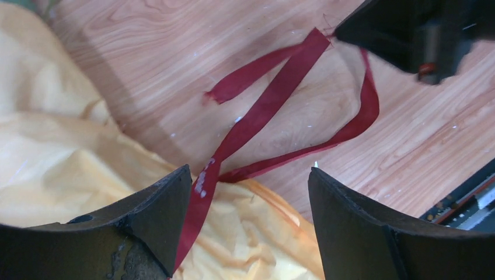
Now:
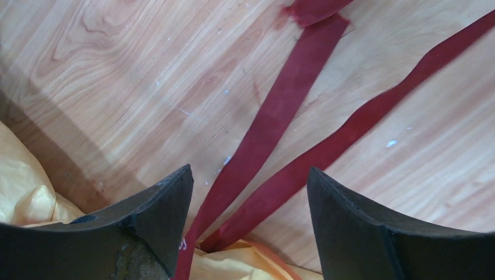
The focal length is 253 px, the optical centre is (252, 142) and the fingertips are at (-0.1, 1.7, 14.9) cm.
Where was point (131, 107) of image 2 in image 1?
[168, 67]
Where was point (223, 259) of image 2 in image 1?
[232, 185]
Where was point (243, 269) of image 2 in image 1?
[247, 194]
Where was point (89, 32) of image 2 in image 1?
[147, 7]
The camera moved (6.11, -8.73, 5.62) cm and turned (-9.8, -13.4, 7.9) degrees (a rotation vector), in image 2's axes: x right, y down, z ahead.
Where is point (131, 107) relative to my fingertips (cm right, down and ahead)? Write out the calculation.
Match in image 1: (168, 67)
Lens distortion: small
Without the rotation = (168, 67) rotated by (9.8, 13.4, -7.9) degrees = (214, 31)
Shift in x = 214 − 131 = 83 px
Pixels from centre = 214 − 252 = -38 px
Depth = (focal length × move right − pixels from centre × move ahead) / shift = (253 × 6.11 − (-38) × 5.62) / 83 = (1545.83 − (-213.56)) / 83 = 1759.39 / 83 = 21.2 cm
Right of the camera = (x − centre x) × depth / focal length = (131 − 252) × 21.2 / 253 = -10.1 cm
Down from the camera = (y − centre y) × depth / focal length = (107 − 142) × 21.2 / 253 = -2.9 cm
Offset = (right, down, depth) − fingertips = (-10.1, -2.9, 21.2) − (-0.1, 1.7, 14.9) = (-10.0, -4.6, 6.3) cm
If I closed now, would that point be between the fingertips? no
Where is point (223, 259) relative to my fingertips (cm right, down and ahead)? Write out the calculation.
Match in image 1: (232, 185)
Lens distortion: small
Without the rotation = (232, 185) rotated by (9.8, 13.4, -7.9) degrees = (294, 140)
Shift in y = 140 − 259 = -119 px
Pixels from centre = 140 − 142 = -2 px
Depth = (focal length × move down − pixels from centre × move ahead) / shift = (253 × (-8.73) − (-2) × 5.62) / (-119) = (-2208.69 − (-11.24)) / (-119) = -2197.45 / (-119) = 18.5 cm
Right of the camera = (x − centre x) × depth / focal length = (223 − 252) × 18.5 / 253 = -2.1 cm
Down from the camera = (y − centre y) × depth / focal length = (259 − 142) × 18.5 / 253 = 8.6 cm
Offset = (right, down, depth) − fingertips = (-2.1, 8.6, 18.5) − (-0.1, 1.7, 14.9) = (-2.0, 6.9, 3.6) cm
If I closed now, would that point be between the fingertips? no
